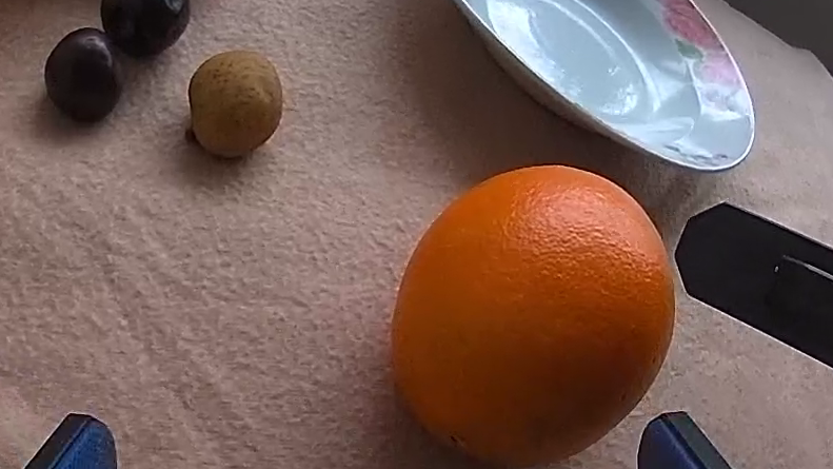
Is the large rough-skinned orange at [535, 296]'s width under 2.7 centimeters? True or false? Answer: False.
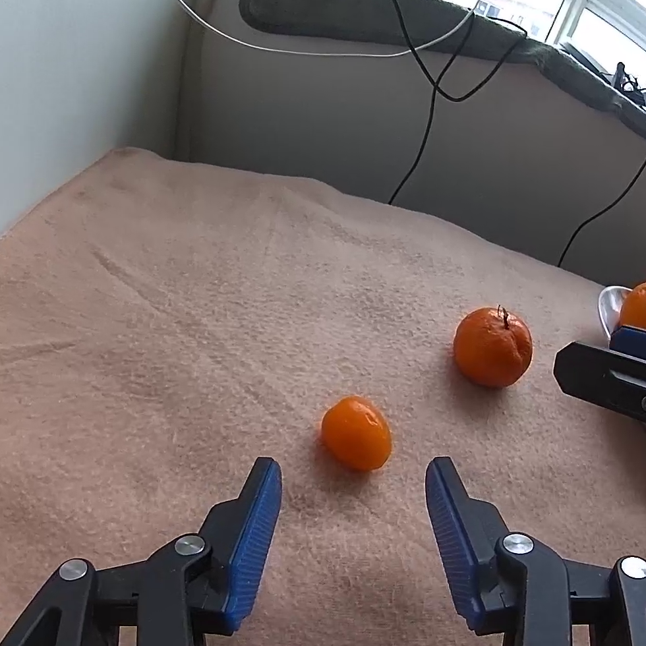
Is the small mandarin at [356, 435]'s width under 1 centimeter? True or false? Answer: False.
